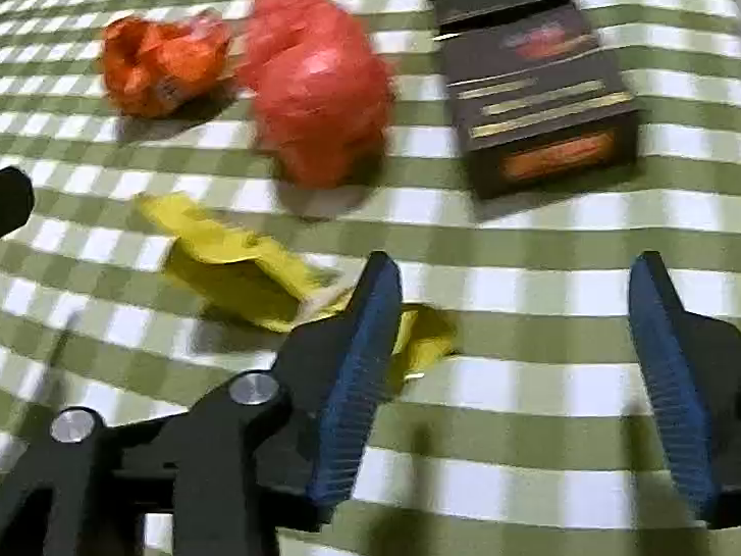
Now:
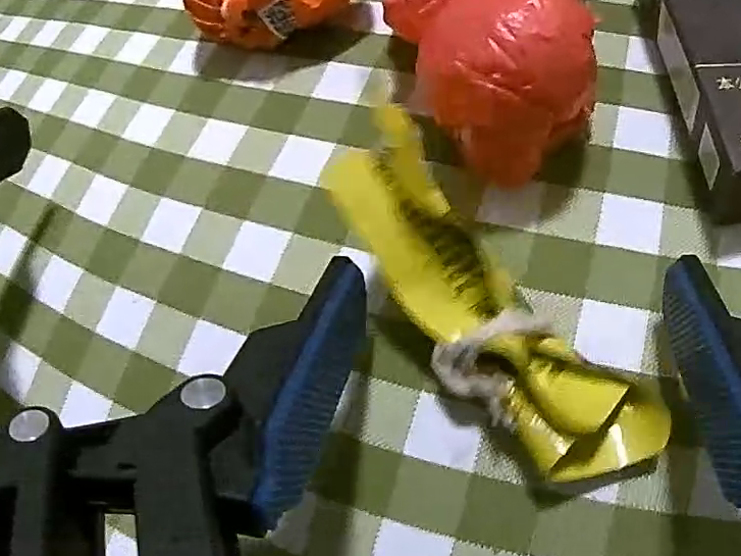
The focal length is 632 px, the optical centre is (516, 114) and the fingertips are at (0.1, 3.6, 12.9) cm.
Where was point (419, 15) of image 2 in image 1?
[255, 77]
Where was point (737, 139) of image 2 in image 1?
[472, 131]
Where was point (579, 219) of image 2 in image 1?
[375, 207]
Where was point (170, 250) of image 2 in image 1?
[98, 262]
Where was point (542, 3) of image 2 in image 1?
[333, 57]
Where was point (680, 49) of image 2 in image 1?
[444, 75]
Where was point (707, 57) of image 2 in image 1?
[461, 77]
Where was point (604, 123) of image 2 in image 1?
[400, 140]
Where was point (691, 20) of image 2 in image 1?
[454, 53]
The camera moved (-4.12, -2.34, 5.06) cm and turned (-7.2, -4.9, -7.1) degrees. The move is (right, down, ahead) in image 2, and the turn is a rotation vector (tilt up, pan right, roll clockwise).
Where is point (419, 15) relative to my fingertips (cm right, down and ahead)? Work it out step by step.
In image 1: (255, 77)
Lens distortion: too large to triangulate
Estimated depth ≈ 14.4 cm
Right of the camera = (x − centre x) × depth / focal length = (419 − 516) × 14.4 / 632 = -2.2 cm
Down from the camera = (y − centre y) × depth / focal length = (15 − 114) × 14.4 / 632 = -2.3 cm
Offset = (right, down, depth) − fingertips = (-2.2, -2.3, 14.4) − (0.1, 3.6, 12.9) = (-2.3, -5.9, 1.5) cm
Between the fingers? no
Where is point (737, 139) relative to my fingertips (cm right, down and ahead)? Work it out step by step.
In image 1: (472, 131)
Lens distortion: small
Corrected for the turn = (472, 131) rotated by (7.2, 4.9, 7.1) degrees = (529, 49)
Shift in x = 529 − 737 = -208 px
Pixels from centre = 529 − 516 = 13 px
Depth = (focal length × move right − pixels from centre × move ahead) / shift = (632 × (-4.12) − 13 × 5.06) / (-208) = (-2603.84 − 65.78) / (-208) = -2669.62 / (-208) = 12.8 cm
Right of the camera ≈ 4.7 cm
Down from the camera ≈ 0.5 cm
Offset = (right, down, depth) − fingertips = (4.7, 0.5, 12.8) − (0.1, 3.6, 12.9) = (4.6, -3.1, -0.1) cm
Between the fingers? no
